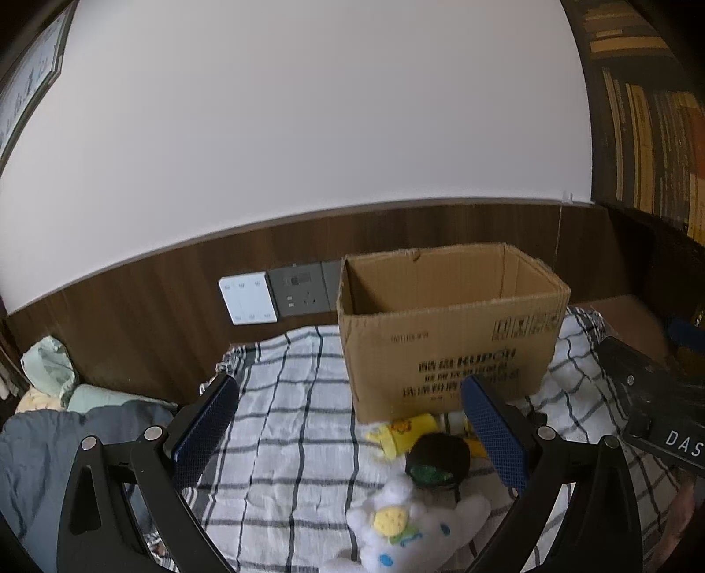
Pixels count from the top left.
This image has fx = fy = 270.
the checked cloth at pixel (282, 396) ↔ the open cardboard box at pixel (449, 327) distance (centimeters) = 24.0
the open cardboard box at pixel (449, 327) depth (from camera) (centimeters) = 22.2
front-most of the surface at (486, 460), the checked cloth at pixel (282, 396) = surface at (486, 460)
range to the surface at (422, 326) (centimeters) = 22.3
